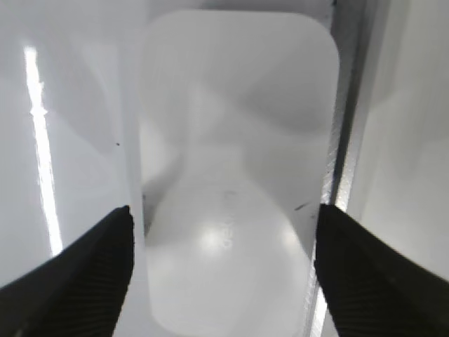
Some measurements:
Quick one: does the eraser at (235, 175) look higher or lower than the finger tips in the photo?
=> higher
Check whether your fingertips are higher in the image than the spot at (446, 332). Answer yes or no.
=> yes
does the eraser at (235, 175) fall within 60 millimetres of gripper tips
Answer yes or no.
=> yes
